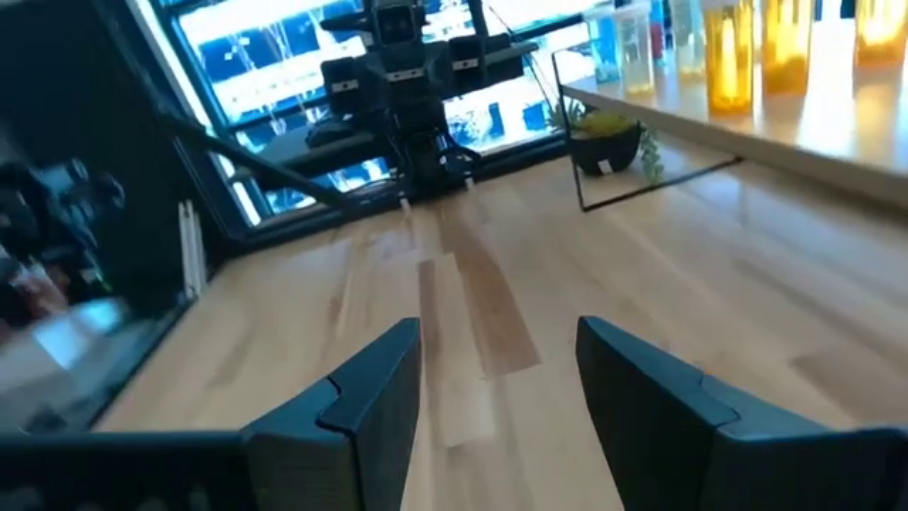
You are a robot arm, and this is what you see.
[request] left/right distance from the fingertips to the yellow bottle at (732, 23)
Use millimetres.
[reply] Right 128mm.
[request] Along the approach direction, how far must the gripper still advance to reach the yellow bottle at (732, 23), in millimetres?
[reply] 167mm.
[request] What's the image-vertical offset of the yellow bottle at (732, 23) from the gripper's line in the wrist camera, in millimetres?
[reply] Up 85mm.
